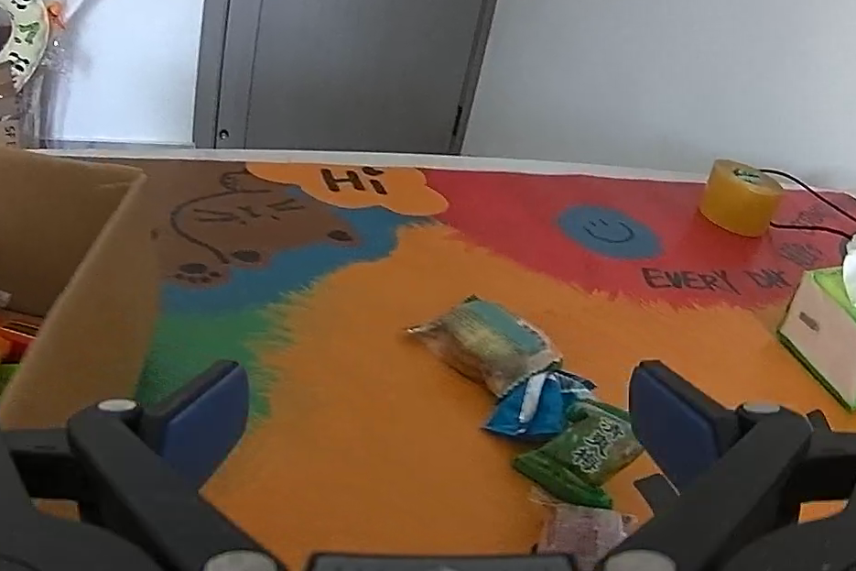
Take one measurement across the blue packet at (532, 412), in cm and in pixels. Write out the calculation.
Real size ≈ 4.2 cm
Endpoints: (512, 437), (566, 372)
Apparent size = √((566 - 512)² + (437 - 372)²) = 85 px
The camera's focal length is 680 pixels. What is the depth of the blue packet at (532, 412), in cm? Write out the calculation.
Distance = focal length · real size / apparent size = 680 · 4.2 / 85 = 33.6 cm
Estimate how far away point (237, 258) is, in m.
0.409
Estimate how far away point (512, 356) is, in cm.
34.9
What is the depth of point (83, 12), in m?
1.574
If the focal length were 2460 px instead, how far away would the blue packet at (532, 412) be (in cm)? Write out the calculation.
Distance = focal length · real size / apparent size = 2460 · 4.2 / 85 = 121.6 cm
